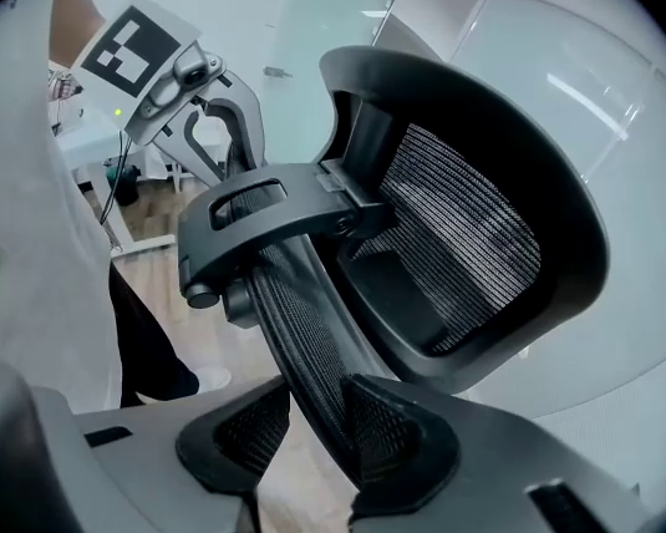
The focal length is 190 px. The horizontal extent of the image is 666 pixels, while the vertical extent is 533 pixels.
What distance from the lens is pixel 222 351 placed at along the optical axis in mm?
663

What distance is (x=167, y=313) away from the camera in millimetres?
648

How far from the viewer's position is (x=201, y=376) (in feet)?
1.843

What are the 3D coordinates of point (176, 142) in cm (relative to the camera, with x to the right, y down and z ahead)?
(-14.6, -12.1, 12.7)

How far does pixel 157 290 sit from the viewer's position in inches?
26.74

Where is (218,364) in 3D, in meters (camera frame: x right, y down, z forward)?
(-0.467, 0.399, 0.631)

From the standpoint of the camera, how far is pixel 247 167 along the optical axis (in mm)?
182

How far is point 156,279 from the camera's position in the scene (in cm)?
70.6

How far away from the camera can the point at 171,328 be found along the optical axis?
62.3 cm

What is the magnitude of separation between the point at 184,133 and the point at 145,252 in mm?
1081

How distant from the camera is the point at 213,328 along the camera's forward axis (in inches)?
27.72

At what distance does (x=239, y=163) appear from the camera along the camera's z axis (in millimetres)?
177

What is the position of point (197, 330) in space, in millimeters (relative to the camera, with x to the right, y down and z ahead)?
(-584, 273, 668)
